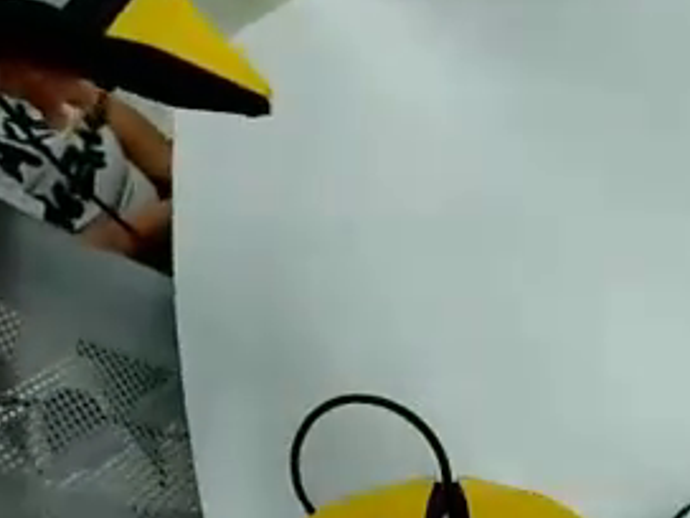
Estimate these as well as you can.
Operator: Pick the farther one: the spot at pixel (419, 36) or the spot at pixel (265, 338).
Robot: I think the spot at pixel (419, 36).
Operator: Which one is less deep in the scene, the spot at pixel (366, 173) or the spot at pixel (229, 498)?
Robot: The spot at pixel (229, 498) is in front.
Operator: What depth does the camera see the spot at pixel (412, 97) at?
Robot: 264 millimeters.
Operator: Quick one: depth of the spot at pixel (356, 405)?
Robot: That's 173 millimeters.
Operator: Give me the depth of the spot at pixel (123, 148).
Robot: Estimated at 749 millimeters.
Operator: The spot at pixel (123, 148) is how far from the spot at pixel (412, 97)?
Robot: Around 615 millimeters, point to point.
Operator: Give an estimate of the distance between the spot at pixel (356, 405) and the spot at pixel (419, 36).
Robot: roughly 228 millimeters
